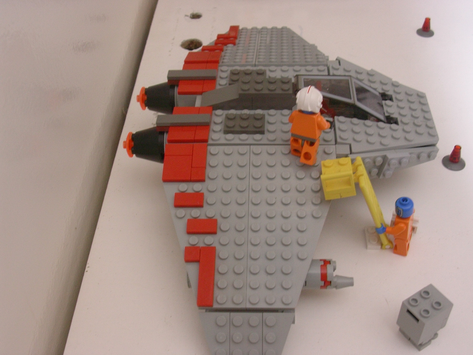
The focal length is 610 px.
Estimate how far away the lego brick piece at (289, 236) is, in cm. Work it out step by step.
Edge pixels: (287, 146), (283, 308)
True span ≈ 8.6 cm
Span in the image = √((287 - 283)² + (308 - 146)²) = 162 px
Depth = focal length × true span / span in the image = 610 × 8.6 / 162 = 32.4 cm
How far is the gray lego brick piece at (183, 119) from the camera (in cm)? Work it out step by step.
Edge pixels: (156, 120), (210, 119)
True span ≈ 3.2 cm
Span in the image = √((210 - 156)² + (120 - 119)²) = 54 px
Depth = focal length × true span / span in the image = 610 × 3.2 / 54 = 36.1 cm
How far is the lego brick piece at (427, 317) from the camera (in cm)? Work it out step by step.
Edge pixels: (444, 295), (404, 336)
True span ≈ 3.0 cm
Span in the image = √((444 - 404)² + (336 - 295)²) = 57 px
Depth = focal length × true span / span in the image = 610 × 3.0 / 57 = 32.1 cm
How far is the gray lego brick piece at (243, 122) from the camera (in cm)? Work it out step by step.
Edge pixels: (224, 122), (265, 123)
True span ≈ 2.4 cm
Span in the image = √((265 - 224)² + (123 - 122)²) = 41 px
Depth = focal length × true span / span in the image = 610 × 2.4 / 41 = 35.7 cm
